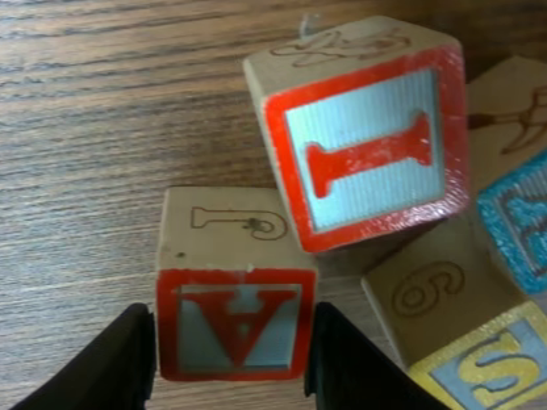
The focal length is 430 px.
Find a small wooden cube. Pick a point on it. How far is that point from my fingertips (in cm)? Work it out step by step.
Where the fingertips would meet: pixel (230, 325), depth ≈ 9.5 cm
Small wooden cube: pixel (358, 87), depth ≈ 6.1 cm
Ahead = object depth − fingertip depth = 6.1 − 9.5 = -3.4 cm
Right of the fingertips ≈ 1.9 cm
Down from the fingertips ≈ -4.6 cm
Straight-line distance = √(ahead² + right² + down²) = √((-3.4)² + 1.9² + (-4.6)²) = 6.0 cm
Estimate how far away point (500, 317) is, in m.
0.084
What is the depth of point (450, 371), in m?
0.090
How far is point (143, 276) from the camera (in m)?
0.112
